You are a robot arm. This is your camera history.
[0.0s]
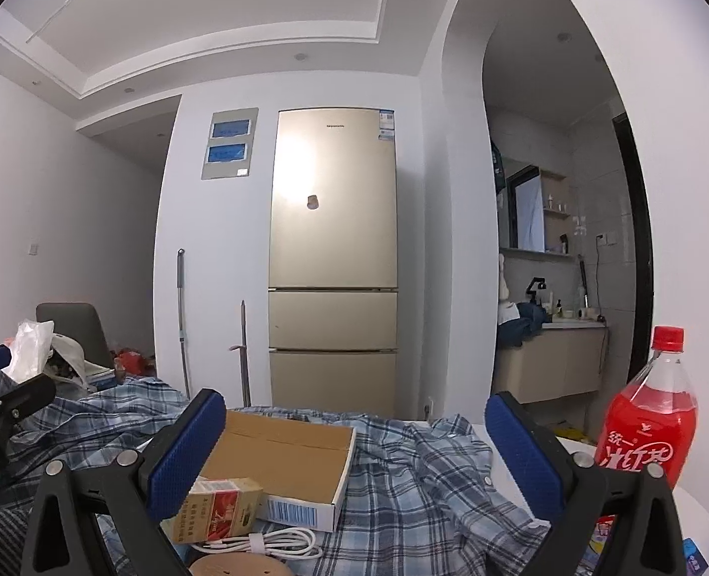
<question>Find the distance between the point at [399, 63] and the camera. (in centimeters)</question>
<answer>165.3 cm</answer>
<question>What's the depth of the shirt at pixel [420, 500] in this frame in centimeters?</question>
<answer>27.4 cm</answer>
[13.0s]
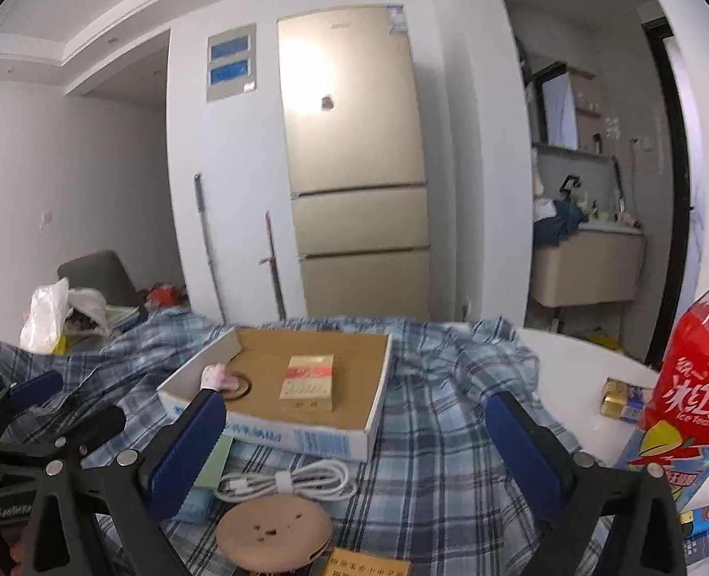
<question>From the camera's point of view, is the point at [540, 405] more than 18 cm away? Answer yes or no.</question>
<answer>yes</answer>
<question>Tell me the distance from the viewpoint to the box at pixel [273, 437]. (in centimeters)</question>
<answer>25.2 cm</answer>
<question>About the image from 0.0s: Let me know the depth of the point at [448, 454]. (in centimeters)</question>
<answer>32.0 cm</answer>
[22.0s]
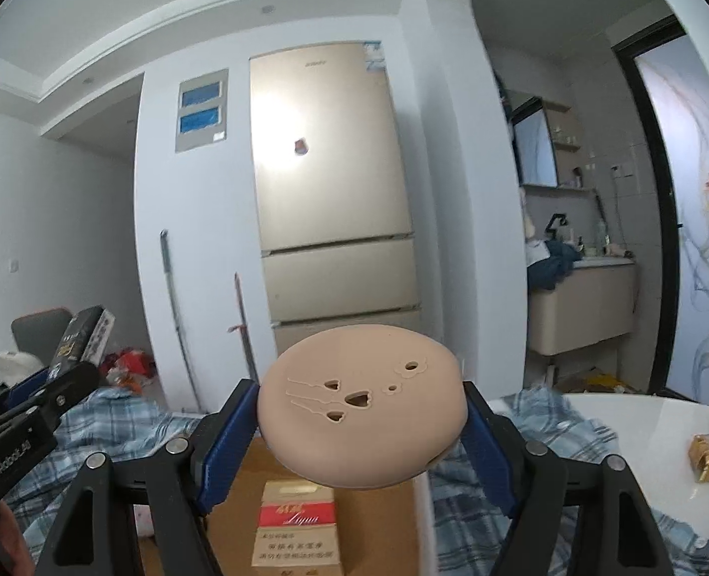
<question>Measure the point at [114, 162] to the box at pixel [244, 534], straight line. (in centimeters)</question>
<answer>385.8 cm</answer>
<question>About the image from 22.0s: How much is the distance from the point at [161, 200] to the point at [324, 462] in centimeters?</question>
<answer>186.0 cm</answer>
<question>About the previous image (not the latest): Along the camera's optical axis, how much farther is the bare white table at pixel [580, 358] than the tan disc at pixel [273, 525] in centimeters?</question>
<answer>19.5 cm</answer>
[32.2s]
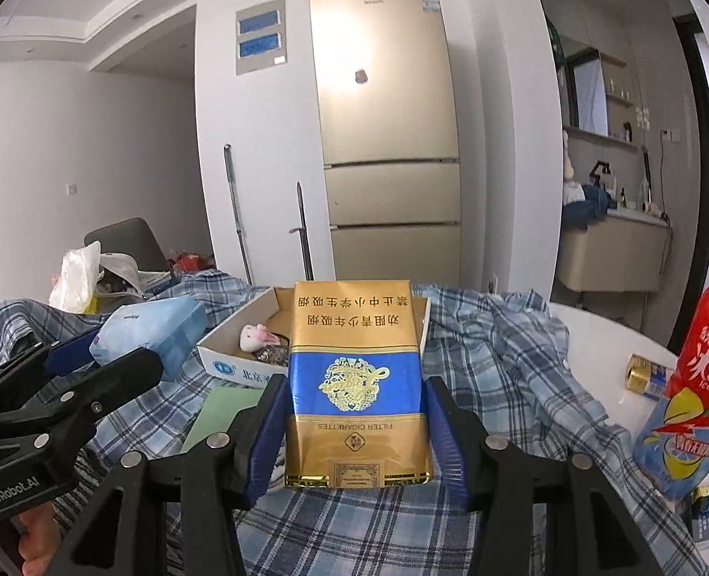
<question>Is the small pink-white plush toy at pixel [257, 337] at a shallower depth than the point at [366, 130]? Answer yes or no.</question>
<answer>yes</answer>
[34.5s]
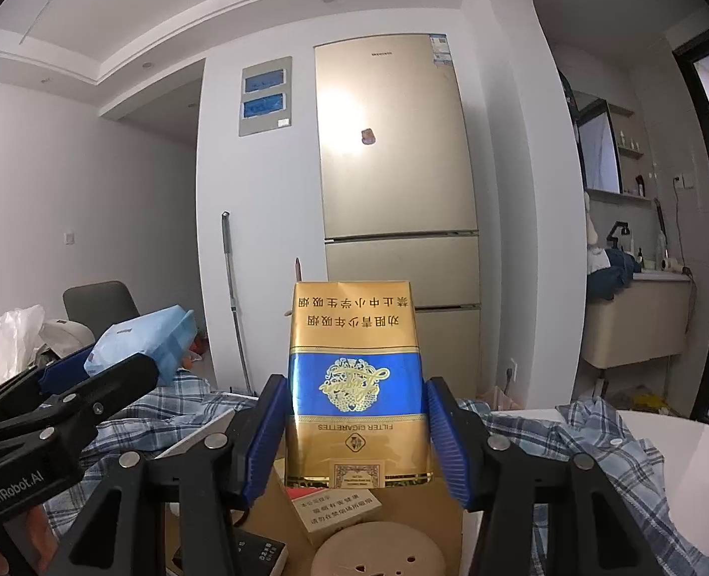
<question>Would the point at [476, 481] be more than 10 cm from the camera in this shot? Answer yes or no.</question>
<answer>no</answer>
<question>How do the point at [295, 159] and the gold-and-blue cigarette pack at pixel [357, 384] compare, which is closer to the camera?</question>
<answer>the gold-and-blue cigarette pack at pixel [357, 384]</answer>
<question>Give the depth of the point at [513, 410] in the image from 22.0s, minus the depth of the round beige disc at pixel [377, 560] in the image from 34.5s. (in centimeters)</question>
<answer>17.9 cm</answer>
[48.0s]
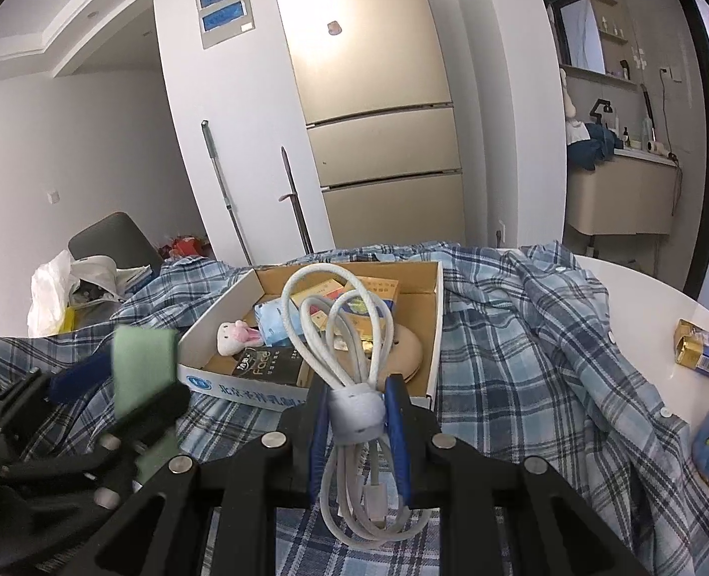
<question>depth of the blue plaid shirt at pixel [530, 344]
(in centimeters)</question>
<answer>22.6 cm</answer>
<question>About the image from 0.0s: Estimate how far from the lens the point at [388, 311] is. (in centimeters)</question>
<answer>123.2 cm</answer>
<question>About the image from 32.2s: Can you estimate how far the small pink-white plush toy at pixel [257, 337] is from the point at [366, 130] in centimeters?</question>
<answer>97.0 cm</answer>
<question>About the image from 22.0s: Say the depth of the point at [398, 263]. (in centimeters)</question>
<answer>103.8 cm</answer>
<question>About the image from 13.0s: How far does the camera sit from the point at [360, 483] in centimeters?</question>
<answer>22.0 cm</answer>
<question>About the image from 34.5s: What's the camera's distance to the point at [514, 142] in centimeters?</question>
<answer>108.5 cm</answer>
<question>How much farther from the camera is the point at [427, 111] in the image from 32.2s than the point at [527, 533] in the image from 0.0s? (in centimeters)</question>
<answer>80.4 cm</answer>
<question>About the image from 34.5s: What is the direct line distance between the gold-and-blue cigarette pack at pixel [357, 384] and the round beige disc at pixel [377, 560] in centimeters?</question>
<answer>12.8 cm</answer>
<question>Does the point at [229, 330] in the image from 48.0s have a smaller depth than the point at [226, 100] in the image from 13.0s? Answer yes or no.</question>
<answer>yes</answer>
